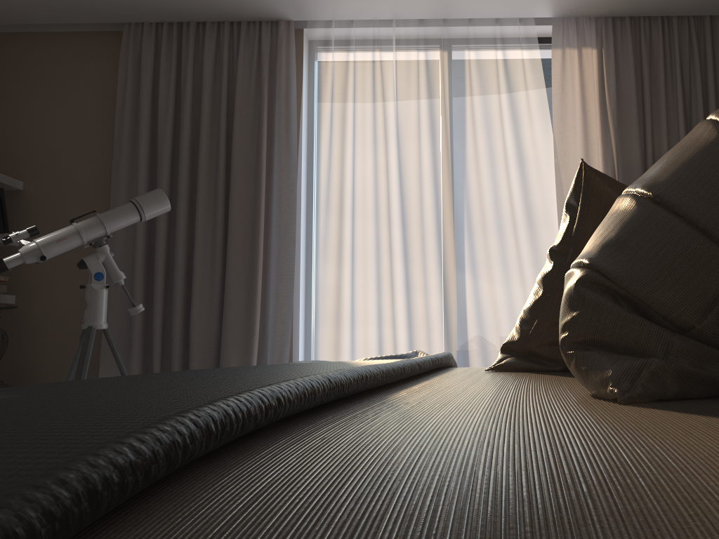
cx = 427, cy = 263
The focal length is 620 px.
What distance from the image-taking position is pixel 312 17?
11.6 feet

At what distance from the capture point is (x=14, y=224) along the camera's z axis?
352cm

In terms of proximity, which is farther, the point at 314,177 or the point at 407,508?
the point at 314,177

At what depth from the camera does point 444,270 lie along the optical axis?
3390 mm

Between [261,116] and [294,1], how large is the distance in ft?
2.11

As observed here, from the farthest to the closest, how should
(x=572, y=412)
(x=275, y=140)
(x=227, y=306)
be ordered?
(x=275, y=140) → (x=227, y=306) → (x=572, y=412)

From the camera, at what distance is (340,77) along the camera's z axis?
11.5 feet

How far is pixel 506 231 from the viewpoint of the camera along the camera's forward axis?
341 cm

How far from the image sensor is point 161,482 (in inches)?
13.5

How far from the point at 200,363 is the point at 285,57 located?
177 centimetres

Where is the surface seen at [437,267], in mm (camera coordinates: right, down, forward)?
(58, 25, 3456)

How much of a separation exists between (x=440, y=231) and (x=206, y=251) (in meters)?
1.28

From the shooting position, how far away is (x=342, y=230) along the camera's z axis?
347 centimetres

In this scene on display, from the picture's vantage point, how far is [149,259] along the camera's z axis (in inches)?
134

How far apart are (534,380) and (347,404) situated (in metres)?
0.43

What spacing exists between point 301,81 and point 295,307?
132cm

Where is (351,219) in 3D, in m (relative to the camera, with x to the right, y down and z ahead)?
(-0.43, -0.25, 3.49)

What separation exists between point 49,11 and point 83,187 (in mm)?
980

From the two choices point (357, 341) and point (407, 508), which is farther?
point (357, 341)

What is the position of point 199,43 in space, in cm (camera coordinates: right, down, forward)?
(-131, -127, 356)

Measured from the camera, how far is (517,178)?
3.51 meters

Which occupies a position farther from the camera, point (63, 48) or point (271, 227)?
point (63, 48)

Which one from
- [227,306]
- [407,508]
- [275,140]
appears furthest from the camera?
[275,140]
